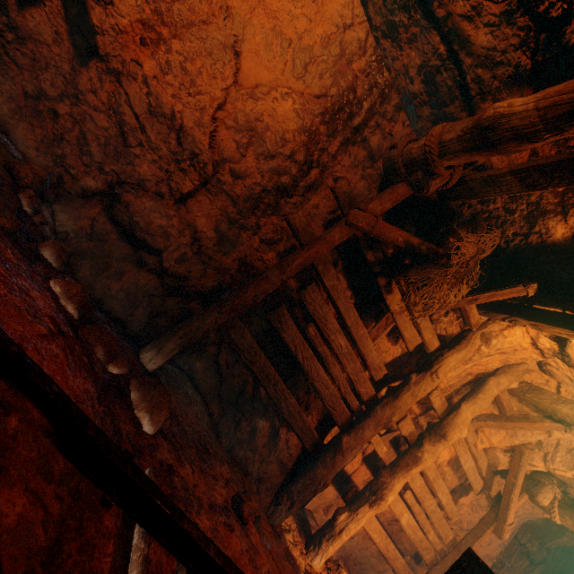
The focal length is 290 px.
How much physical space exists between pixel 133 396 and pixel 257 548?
5.18 feet

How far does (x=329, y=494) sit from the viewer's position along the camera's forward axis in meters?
5.06

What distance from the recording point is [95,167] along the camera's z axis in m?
3.16

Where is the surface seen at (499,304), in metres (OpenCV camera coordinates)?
(3.15, 0.26, 4.26)

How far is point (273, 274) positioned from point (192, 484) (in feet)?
6.71

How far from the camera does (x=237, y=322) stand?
3336 millimetres

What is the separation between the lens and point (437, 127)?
3.03 m

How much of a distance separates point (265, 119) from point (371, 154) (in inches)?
62.8

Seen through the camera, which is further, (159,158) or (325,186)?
(325,186)

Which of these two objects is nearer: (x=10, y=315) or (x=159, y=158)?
(x=10, y=315)

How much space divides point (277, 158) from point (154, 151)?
4.66 ft

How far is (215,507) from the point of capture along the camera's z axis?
7.37ft

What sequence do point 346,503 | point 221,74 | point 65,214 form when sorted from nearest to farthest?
point 65,214 < point 221,74 < point 346,503

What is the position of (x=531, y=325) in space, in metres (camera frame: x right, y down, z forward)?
(3.22, 0.50, 3.78)

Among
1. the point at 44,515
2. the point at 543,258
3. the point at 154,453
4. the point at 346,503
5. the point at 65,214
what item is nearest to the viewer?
the point at 44,515

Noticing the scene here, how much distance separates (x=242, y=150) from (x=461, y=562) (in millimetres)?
4594

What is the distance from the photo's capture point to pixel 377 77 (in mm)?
3908

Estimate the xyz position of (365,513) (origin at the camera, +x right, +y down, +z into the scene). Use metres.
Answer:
(1.13, 3.25, 4.12)

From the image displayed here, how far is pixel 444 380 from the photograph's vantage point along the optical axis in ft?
15.7

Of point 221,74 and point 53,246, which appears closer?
point 53,246

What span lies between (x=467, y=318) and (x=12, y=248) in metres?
5.29

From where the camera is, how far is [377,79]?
12.8ft

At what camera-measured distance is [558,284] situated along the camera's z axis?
3.58 meters
